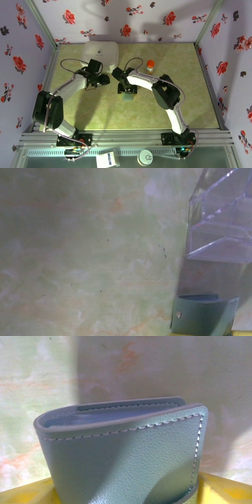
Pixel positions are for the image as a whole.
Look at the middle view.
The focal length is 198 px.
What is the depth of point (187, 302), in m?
0.204
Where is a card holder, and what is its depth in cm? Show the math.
Pixel: (203, 316)
Endpoints: (172, 310), (233, 319)
Size in pixels = √((233 - 172)² + (319 - 310)²) = 62 px
Actual size ≈ 6.4 cm
Depth = focal length × actual size / size in pixels = 198 × 6.4 / 62 = 20.4 cm
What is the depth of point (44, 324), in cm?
17.0
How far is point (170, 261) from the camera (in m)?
0.209
